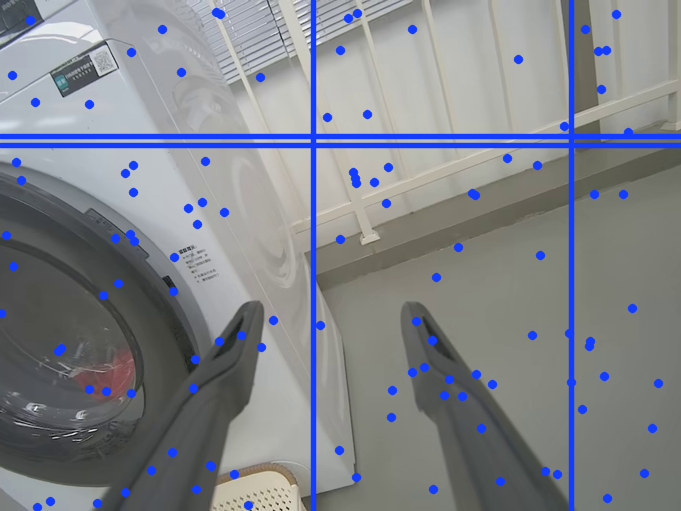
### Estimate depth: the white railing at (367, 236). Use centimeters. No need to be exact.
141

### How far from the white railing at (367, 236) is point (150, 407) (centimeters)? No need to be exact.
108

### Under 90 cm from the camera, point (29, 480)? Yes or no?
Yes.

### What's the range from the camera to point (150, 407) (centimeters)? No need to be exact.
44

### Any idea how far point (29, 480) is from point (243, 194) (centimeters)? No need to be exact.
63

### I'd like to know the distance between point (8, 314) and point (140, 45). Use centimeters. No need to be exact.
44

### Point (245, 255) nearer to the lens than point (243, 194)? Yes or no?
Yes.

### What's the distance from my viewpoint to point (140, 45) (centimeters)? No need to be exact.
38

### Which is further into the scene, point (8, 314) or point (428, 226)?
point (428, 226)

